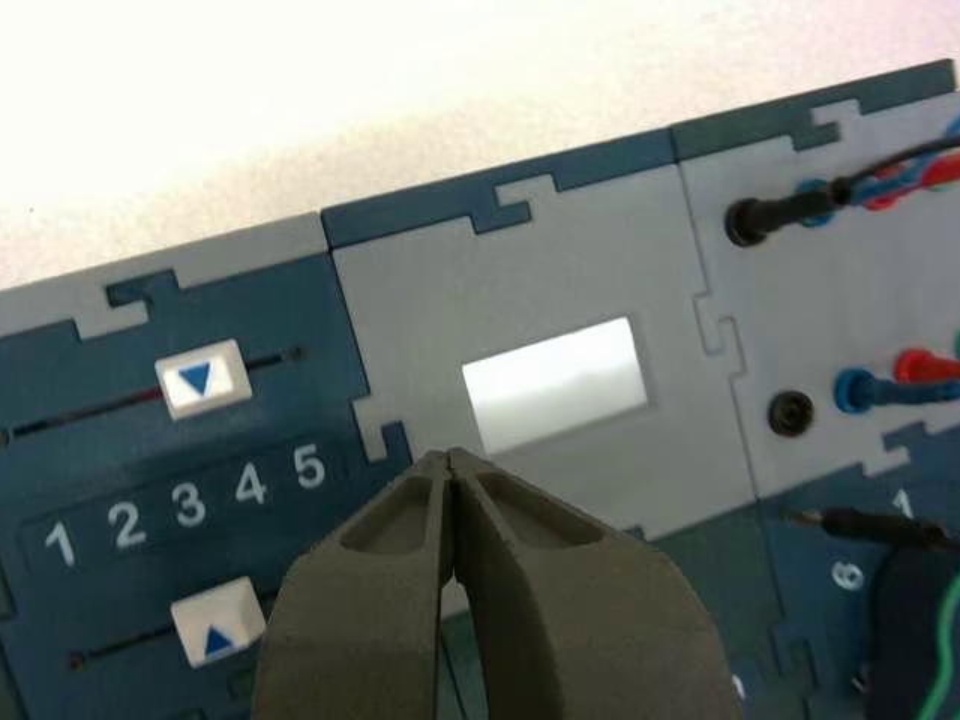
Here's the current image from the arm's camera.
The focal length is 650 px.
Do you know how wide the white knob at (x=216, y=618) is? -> 19 mm
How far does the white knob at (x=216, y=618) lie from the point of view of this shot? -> 145 mm
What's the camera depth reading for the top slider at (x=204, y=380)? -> 143 mm
